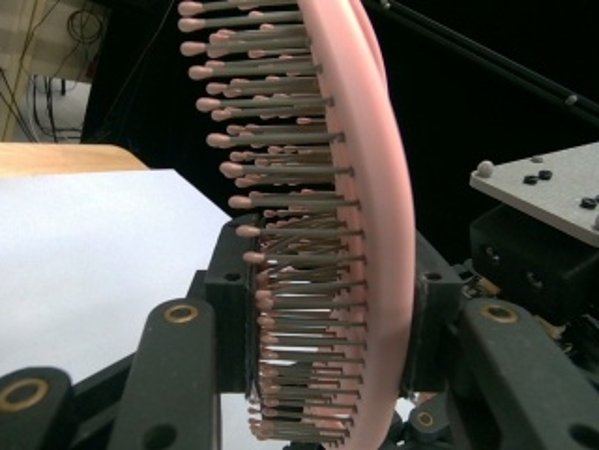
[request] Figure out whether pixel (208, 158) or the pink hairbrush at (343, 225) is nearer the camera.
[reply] the pink hairbrush at (343, 225)
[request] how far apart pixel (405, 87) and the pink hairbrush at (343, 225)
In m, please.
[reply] about 1.062 m
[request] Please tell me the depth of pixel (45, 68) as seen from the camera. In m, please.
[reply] about 1.379 m
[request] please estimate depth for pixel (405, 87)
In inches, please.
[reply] about 41.5 in
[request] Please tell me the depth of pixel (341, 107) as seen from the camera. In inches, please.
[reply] about 2.9 in
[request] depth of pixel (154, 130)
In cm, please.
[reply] about 141.3 cm
